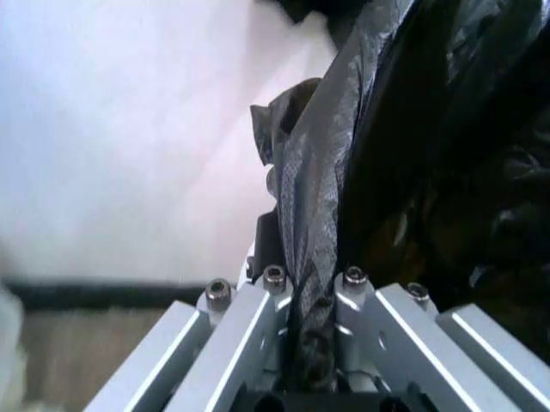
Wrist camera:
1. Find the difference in distance from the camera, the point at (x=76, y=300) versus the point at (x=33, y=72).
About 15.3 cm further away.
